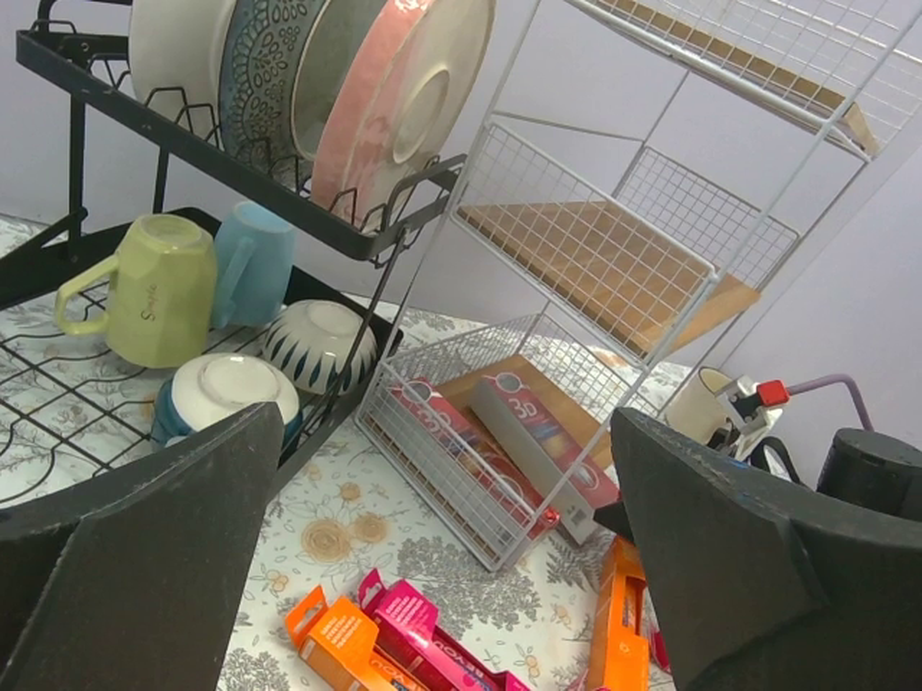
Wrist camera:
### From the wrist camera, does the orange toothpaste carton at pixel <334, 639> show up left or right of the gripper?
left

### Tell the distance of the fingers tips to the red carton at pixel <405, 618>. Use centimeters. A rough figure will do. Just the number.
29

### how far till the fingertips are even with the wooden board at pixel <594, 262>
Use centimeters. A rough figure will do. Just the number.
25

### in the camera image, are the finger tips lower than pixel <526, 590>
no

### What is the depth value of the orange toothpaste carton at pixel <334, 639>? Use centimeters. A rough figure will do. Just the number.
36

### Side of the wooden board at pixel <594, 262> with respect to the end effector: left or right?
right

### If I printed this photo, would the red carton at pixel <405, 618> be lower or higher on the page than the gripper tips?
lower

